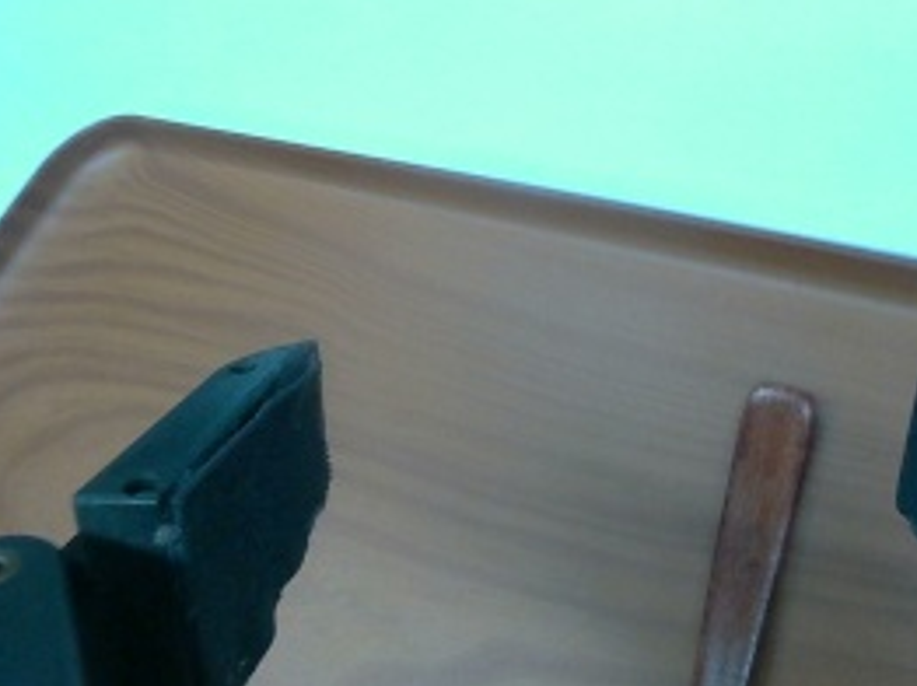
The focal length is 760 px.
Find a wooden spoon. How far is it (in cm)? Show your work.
Position in the image: (771, 446)
Endpoints: (712, 575), (771, 587)
Size in the image = √((771 − 712)² + (587 − 575)²) = 60 px
Real size ≈ 1.3 cm
Distance from the camera = focal length × real size ÷ size in the image = 760 × 1.3 ÷ 60 = 16.5 cm
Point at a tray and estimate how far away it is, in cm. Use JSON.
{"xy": [551, 327], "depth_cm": 21.4}
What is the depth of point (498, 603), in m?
0.184
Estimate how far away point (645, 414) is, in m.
0.194
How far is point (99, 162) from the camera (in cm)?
31.0
